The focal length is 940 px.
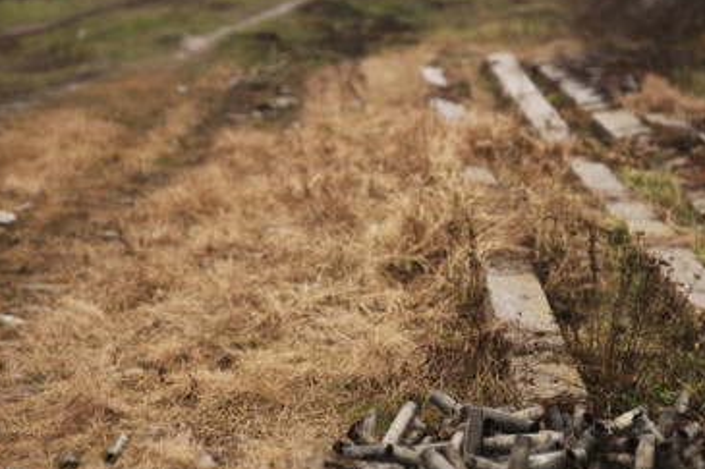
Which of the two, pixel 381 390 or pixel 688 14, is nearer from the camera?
pixel 381 390

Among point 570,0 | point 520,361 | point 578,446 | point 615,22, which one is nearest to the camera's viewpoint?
point 578,446

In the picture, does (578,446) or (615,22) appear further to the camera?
(615,22)

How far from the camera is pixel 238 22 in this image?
16380 millimetres

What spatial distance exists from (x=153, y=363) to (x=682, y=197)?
3774 mm

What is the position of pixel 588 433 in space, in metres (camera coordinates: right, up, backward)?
(0.82, -0.69, -3.22)

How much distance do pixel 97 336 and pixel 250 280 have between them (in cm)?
89

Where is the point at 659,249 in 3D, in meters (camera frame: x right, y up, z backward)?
(1.75, -0.09, -5.24)

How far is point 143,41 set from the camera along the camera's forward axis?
14.7 metres

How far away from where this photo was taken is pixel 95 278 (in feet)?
18.8

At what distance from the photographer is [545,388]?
148 inches

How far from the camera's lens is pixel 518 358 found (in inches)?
159

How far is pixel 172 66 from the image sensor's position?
1286cm

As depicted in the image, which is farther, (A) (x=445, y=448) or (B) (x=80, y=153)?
(B) (x=80, y=153)

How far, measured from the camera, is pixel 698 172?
271 inches

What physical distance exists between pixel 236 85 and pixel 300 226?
585 cm

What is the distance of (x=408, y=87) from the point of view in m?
11.0

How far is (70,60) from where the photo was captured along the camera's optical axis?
13.4 m

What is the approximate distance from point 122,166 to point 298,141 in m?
1.51

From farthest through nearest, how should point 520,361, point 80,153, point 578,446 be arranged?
point 80,153 > point 520,361 > point 578,446

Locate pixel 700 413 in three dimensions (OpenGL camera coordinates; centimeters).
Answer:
(139, -72, -367)

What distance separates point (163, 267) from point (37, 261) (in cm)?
104

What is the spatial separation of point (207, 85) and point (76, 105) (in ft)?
5.38
